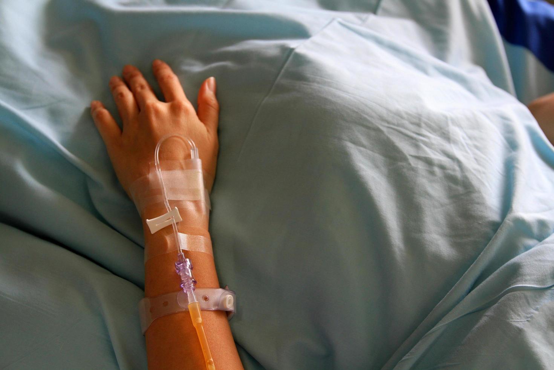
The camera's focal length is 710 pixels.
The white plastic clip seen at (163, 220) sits 57.1cm from the camera.
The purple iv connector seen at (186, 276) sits 54.7cm from the camera.
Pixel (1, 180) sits 59.1cm from the camera.
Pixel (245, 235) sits 58.1cm from the camera.
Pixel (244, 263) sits 57.9cm from the camera.
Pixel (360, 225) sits 55.8cm from the camera.
